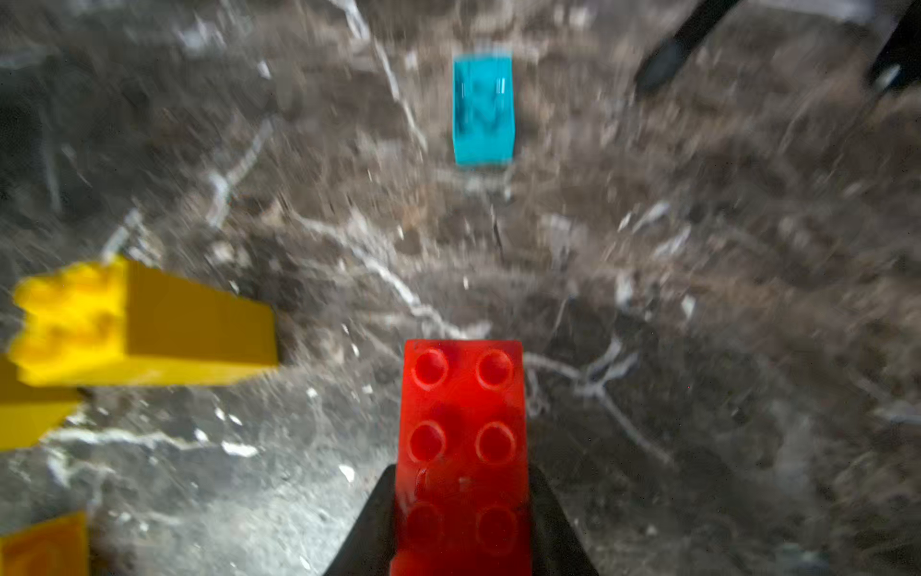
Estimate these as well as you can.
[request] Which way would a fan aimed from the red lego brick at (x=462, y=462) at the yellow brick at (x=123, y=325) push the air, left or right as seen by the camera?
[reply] left
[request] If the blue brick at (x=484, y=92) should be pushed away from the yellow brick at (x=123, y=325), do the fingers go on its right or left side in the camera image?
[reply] left
